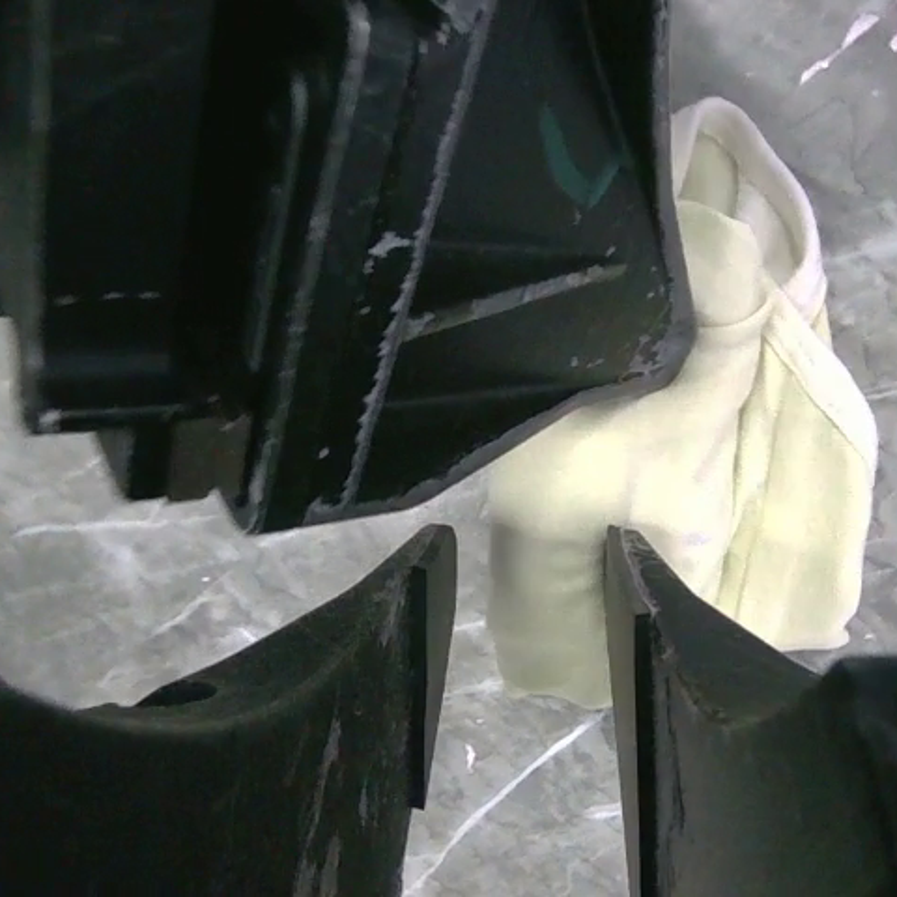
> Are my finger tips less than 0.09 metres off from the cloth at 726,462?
yes
